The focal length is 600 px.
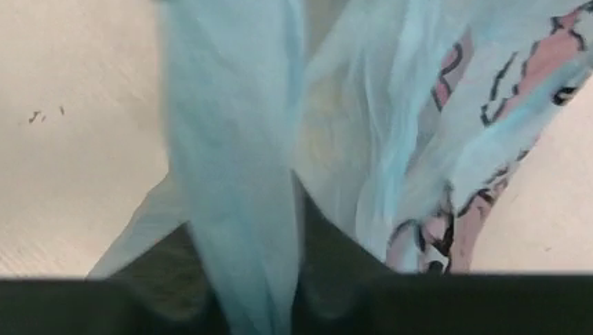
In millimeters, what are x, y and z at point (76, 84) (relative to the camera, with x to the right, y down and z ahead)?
(-134, -50, 356)

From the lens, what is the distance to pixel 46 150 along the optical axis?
348 mm

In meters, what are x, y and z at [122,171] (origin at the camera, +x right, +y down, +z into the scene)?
(-0.103, 0.002, 0.351)

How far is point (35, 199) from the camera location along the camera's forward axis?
0.343m

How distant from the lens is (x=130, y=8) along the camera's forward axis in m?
0.368

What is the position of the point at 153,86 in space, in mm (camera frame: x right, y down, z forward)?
(-88, -50, 362)

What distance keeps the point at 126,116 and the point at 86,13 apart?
0.073 m

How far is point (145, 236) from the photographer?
34.8 centimetres

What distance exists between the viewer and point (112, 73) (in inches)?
14.18

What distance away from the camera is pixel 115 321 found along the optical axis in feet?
0.115

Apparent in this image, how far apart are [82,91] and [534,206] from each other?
0.287 m

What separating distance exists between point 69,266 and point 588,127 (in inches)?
13.10

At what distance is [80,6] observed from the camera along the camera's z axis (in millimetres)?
364

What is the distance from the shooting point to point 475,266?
1.209ft

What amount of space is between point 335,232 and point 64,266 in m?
0.282

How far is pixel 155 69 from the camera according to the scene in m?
0.364

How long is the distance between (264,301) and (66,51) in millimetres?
314

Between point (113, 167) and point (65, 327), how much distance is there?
1.096 feet
